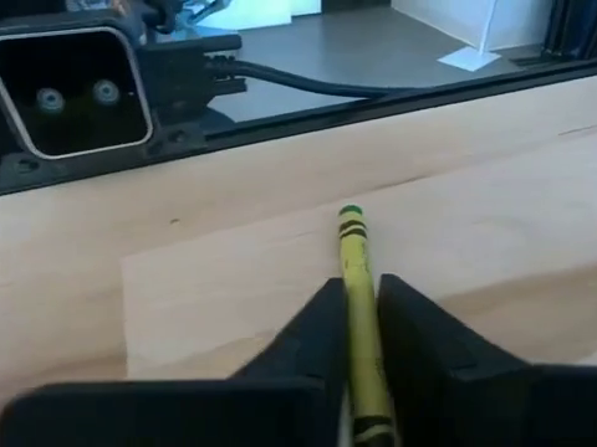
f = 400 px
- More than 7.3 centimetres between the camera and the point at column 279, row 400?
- nope
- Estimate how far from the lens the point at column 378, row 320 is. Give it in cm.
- roughly 9.3 centimetres
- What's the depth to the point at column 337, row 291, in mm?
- roughly 93 millimetres
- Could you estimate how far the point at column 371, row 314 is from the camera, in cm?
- roughly 9.6 centimetres
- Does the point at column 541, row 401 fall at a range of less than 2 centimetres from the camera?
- nope
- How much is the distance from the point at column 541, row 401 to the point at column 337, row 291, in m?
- roughly 0.059 metres
